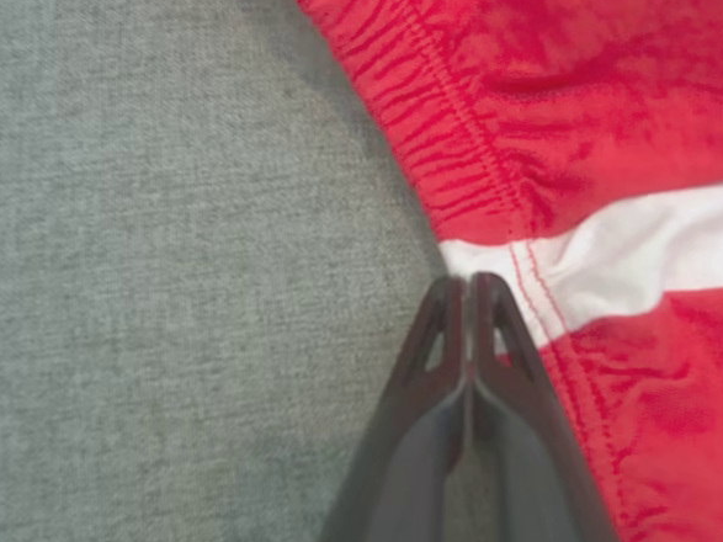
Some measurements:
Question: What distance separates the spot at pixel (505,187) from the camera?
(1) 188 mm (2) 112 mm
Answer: (2)

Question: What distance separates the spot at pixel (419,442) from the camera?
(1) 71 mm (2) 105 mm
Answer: (1)

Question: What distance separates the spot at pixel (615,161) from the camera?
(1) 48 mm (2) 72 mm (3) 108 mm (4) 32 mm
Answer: (3)

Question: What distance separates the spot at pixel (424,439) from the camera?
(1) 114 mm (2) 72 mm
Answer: (2)

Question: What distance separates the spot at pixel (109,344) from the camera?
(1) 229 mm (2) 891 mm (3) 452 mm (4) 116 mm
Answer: (4)

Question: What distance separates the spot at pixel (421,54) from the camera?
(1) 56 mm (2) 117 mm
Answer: (2)

